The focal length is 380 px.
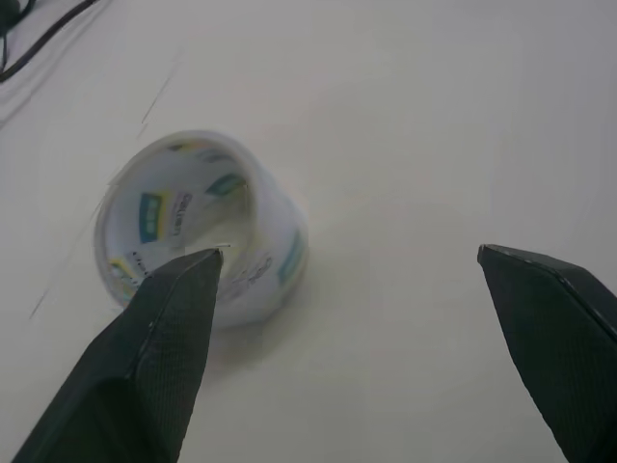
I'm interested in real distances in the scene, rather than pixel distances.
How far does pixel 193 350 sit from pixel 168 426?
0.052ft

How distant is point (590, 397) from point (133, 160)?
0.559 feet

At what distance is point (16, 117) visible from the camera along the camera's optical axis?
367 mm

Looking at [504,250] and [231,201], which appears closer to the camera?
[504,250]

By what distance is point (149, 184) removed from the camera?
0.592 ft

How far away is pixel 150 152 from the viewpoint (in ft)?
0.539

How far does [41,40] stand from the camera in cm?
37.5

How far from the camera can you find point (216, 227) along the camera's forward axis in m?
0.197

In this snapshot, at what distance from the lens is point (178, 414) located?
68mm

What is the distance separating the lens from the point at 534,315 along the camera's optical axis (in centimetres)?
7.7

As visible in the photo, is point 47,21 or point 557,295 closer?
point 557,295

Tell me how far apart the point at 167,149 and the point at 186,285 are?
0.109 metres

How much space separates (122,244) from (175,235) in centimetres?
2.4

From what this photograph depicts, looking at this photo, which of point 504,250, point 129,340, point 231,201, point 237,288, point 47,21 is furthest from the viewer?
point 47,21

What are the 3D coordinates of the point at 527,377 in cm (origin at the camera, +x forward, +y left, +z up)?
(8.0, -4.6, -3.1)

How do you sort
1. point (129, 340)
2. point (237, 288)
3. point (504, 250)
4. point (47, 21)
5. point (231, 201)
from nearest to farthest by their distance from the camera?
point (129, 340)
point (504, 250)
point (237, 288)
point (231, 201)
point (47, 21)

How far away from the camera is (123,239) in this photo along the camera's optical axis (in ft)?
0.586

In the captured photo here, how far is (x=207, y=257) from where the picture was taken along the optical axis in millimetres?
93

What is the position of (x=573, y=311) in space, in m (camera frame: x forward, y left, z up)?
(0.066, -0.047, -0.014)

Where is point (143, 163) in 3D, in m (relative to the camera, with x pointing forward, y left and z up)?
(0.168, 0.073, 0.031)

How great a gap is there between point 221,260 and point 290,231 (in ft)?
0.210

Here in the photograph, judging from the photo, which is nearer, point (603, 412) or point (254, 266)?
point (603, 412)
